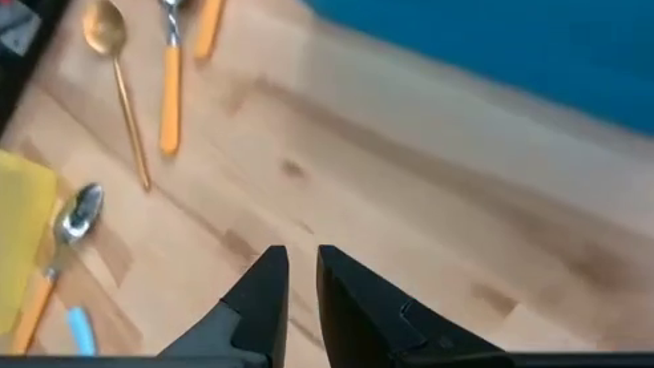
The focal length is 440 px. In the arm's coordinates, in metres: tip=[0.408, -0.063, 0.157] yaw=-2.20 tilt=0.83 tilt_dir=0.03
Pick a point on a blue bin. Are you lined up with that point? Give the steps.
Blue bin: at (568, 25)
Going straight down, the gripper lands at: (448, 290)
Gap right in the image ≈ 0.075 m
Gap up in the image ≈ 0.136 m
Image right, in the arm's axes = (cos(yaw), sin(yaw)) = (cos(-2.20), sin(-2.20)) = (-0.589, -0.808)
Image up, in the arm's axes = (-sin(yaw), cos(yaw)) = (0.808, -0.589)
Move = gap right × image right + gap up × image up = 0.075 × (-0.589, -0.808) + 0.136 × (0.808, -0.589) = (0.066, -0.141) m
Target = tip + move = (0.408, -0.063) + (0.066, -0.141) = (0.474, -0.204) m
Distance to move = √(0.066² + (-0.141)²) = 0.156 m
Lined up (within 0.02 m)? 0.156 ≥ 0.02, so no
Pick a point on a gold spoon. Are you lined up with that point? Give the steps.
Gold spoon: at (104, 25)
Going straight down, the gripper lands at: (448, 290)
Gap right in the image ≈ -0.283 m
Gap up in the image ≈ 0.255 m
Image right, in the arm's axes = (cos(yaw), sin(yaw)) = (cos(-2.20), sin(-2.20)) = (-0.589, -0.808)
Image up, in the arm's axes = (-sin(yaw), cos(yaw)) = (0.808, -0.589)
Move = gap right × image right + gap up × image up = -0.283 × (-0.589, -0.808) + 0.255 × (0.808, -0.589) = (0.373, 0.078) m
Target = tip + move = (0.408, -0.063) + (0.373, 0.078) = (0.781, 0.015) m
Distance to move = √(0.373² + 0.078²) = 0.381 m
Lined up (within 0.02 m)? 0.381 ≥ 0.02, so no
